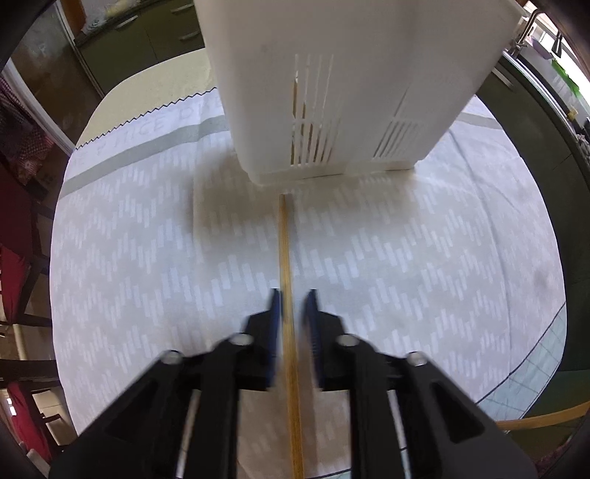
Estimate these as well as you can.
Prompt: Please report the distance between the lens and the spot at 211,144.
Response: Around 163 millimetres.

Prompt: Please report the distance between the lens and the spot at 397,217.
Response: Around 147 millimetres.

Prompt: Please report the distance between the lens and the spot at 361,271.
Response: Around 136 millimetres.

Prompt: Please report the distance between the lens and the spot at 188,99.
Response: Around 184 millimetres.

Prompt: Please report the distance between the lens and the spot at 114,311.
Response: Around 122 millimetres.

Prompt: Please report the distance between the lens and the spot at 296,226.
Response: Around 143 millimetres.

